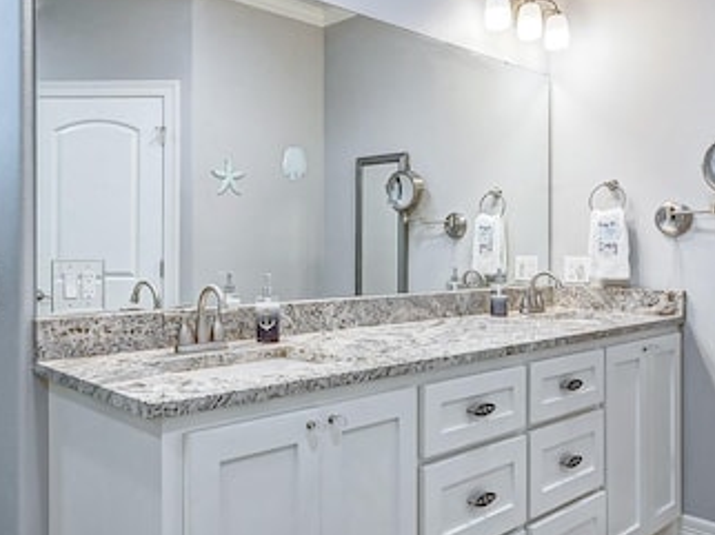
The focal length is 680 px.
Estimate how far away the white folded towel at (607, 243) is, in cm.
285.0
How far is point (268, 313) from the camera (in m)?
2.00
